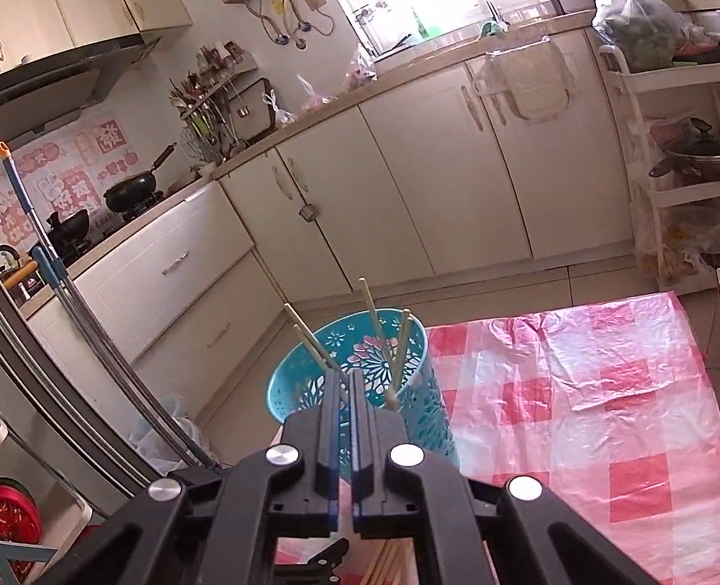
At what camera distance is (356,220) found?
1.353 m

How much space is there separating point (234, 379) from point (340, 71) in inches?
56.43

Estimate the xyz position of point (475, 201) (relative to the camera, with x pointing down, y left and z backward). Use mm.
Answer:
(-290, -369, -1136)

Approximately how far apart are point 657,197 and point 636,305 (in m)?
0.544

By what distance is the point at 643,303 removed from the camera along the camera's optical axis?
35.7 cm

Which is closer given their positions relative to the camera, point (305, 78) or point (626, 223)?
point (626, 223)

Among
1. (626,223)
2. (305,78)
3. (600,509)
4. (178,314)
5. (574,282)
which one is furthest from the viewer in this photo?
(305,78)

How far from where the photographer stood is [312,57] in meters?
1.506

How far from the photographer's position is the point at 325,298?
5.472ft

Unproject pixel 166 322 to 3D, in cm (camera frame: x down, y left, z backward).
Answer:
(10.5, 67.7, -119.2)

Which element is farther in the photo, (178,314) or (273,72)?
(273,72)

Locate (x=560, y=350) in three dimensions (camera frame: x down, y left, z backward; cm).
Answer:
(6.5, -22.7, -38.0)

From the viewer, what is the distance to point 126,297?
106.3 cm

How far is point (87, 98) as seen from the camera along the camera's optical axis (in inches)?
52.14

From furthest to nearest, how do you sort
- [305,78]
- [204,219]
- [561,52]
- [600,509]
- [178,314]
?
[305,78]
[204,219]
[178,314]
[561,52]
[600,509]

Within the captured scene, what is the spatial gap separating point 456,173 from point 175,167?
1591mm

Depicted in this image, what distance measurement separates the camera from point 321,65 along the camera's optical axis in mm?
1514

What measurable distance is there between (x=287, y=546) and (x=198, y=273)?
3.964 ft

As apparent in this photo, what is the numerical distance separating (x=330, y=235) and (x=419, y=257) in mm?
352

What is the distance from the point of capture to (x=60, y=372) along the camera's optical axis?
413mm

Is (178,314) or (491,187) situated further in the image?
(178,314)

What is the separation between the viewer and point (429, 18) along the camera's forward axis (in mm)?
1289

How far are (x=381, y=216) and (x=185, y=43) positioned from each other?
156.7 cm
